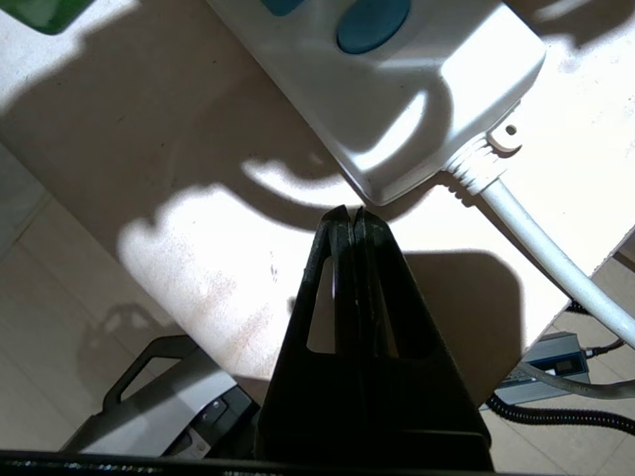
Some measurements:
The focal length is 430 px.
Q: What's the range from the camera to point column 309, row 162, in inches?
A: 5.7
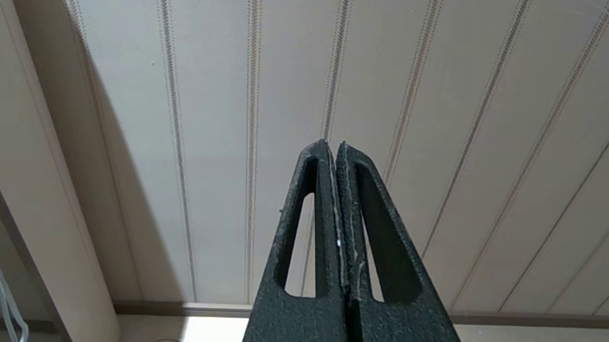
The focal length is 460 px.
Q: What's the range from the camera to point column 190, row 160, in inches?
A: 31.1
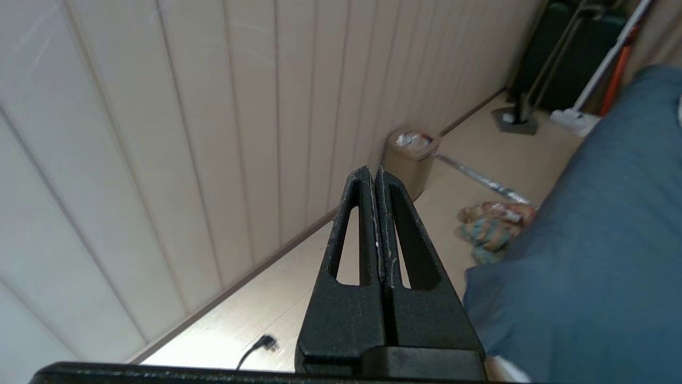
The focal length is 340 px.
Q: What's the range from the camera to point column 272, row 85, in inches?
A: 27.4
